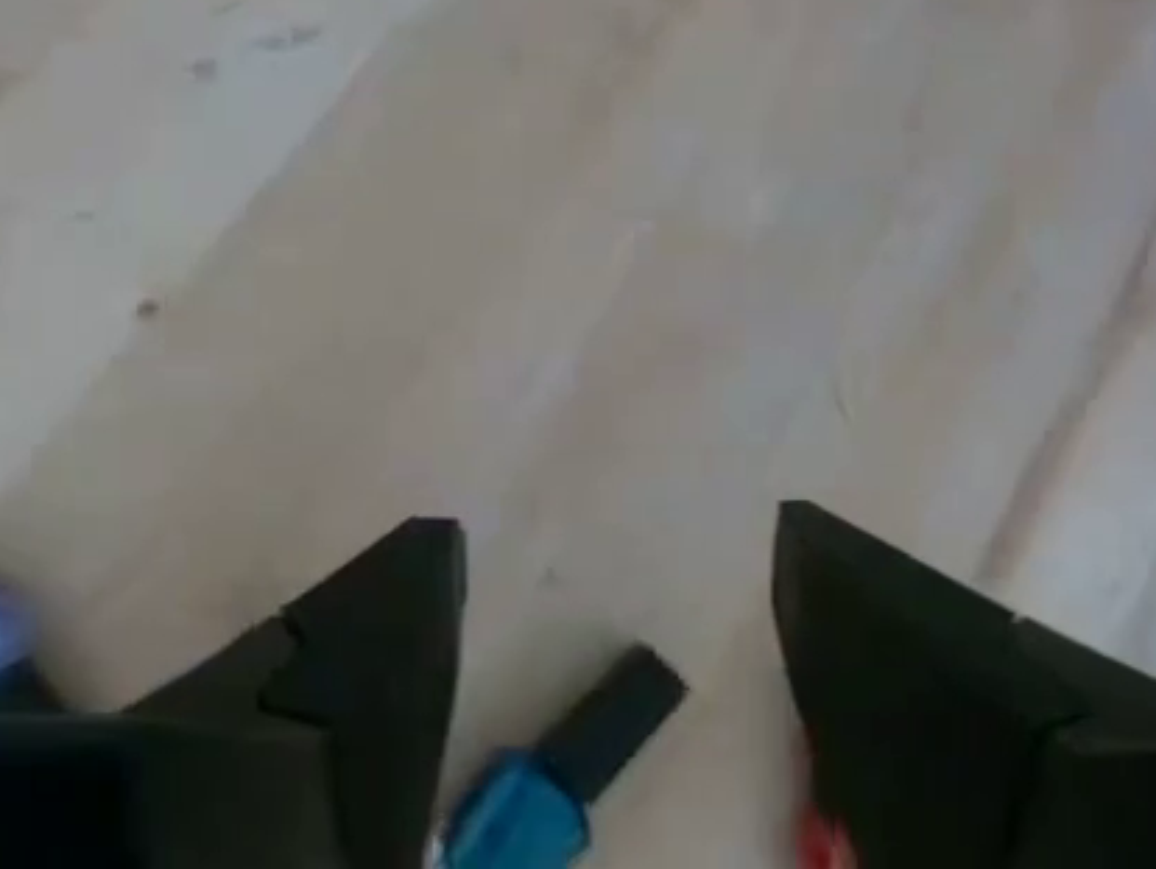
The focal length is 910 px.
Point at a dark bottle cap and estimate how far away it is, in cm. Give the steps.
Position in the image: (587, 747)
Edges: (557, 781), (667, 666)
Span in the image = sqrt((667 - 557)^2 + (781 - 666)^2) = 159 px
Actual span: about 3.3 cm
Depth = focal length * actual span / span in the image = 910 * 3.3 / 159 = 18.9 cm
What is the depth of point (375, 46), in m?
0.194
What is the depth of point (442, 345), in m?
0.192
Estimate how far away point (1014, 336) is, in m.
0.238
